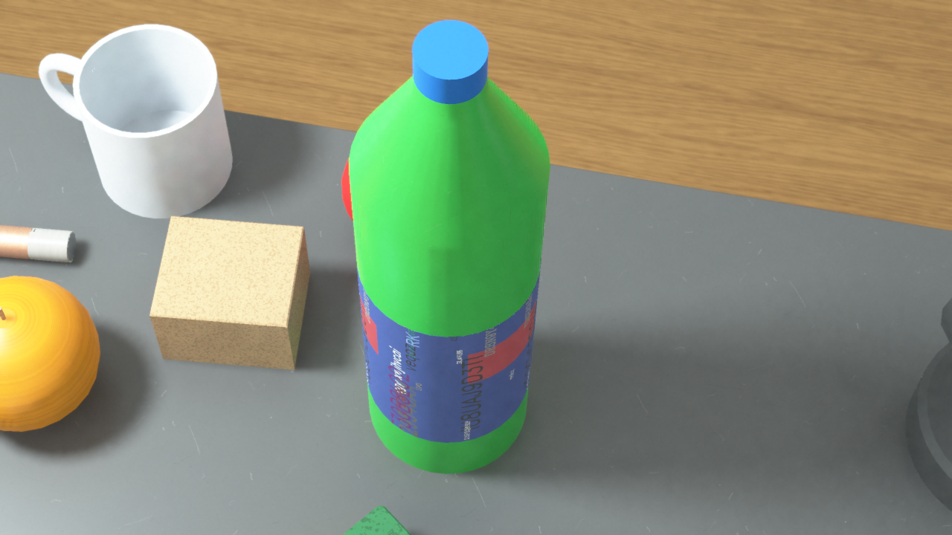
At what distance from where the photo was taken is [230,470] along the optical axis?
88.8 cm

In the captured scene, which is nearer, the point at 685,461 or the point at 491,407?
the point at 491,407

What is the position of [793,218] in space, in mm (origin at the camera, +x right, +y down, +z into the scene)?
(190, -29, 979)

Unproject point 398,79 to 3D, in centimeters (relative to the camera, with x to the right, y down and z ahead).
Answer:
(-10.3, -24.9, 216.1)

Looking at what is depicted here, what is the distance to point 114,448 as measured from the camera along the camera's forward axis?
0.894 metres

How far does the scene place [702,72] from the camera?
7.141 feet

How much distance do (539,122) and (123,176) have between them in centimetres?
123.2

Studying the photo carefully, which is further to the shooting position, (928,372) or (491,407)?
(928,372)

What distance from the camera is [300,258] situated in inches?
35.75

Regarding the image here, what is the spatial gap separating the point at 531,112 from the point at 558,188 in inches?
45.67

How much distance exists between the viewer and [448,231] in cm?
68.6

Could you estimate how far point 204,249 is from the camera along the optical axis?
0.901 meters

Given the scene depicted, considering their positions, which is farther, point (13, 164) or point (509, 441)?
point (13, 164)

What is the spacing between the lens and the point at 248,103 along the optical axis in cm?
213.7

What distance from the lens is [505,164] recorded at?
681 mm

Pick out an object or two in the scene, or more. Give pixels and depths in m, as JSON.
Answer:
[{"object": "box", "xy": [231, 293], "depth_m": 0.887}, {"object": "bottle", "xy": [448, 255], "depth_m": 0.695}]

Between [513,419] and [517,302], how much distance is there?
0.131 meters

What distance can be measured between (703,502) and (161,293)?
31.5cm
